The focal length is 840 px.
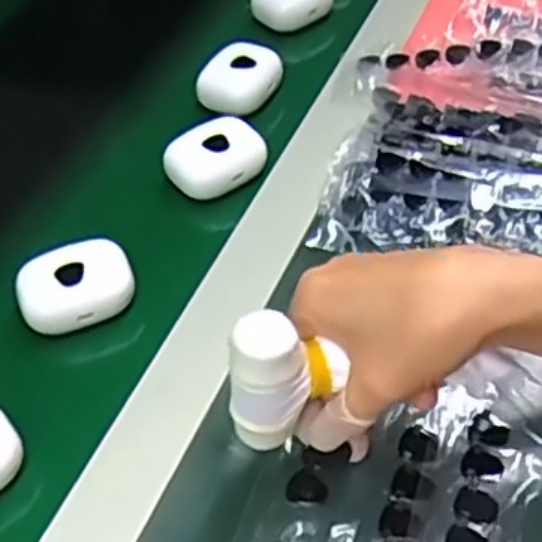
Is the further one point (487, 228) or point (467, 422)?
point (487, 228)

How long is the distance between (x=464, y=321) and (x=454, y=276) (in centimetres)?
1.6

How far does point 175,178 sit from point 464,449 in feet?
0.770

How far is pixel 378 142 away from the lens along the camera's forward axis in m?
0.458

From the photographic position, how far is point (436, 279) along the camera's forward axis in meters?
0.292

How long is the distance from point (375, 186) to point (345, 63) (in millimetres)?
152

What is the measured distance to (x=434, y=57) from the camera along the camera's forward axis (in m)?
0.522

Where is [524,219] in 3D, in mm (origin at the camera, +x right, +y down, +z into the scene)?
(129, -26, 421)

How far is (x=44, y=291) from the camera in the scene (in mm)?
434

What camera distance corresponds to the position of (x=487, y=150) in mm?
427

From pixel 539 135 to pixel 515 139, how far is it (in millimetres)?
12

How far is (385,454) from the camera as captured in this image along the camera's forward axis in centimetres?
36.7

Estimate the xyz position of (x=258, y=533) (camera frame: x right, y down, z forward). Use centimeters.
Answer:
(-0.5, 11.0, 35.0)

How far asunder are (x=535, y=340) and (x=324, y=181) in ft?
0.659

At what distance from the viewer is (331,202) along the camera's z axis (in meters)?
0.458

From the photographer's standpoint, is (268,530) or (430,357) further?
(268,530)

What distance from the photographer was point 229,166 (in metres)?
0.492

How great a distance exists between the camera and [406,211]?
1.436ft

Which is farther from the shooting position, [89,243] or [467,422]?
[89,243]

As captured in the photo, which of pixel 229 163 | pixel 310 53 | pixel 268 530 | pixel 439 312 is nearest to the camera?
pixel 439 312

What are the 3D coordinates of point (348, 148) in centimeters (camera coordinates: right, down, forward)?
(4.4, -6.9, 47.4)

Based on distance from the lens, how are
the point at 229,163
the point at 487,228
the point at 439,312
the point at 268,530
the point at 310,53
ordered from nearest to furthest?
1. the point at 439,312
2. the point at 268,530
3. the point at 487,228
4. the point at 229,163
5. the point at 310,53

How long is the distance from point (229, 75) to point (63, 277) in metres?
0.189
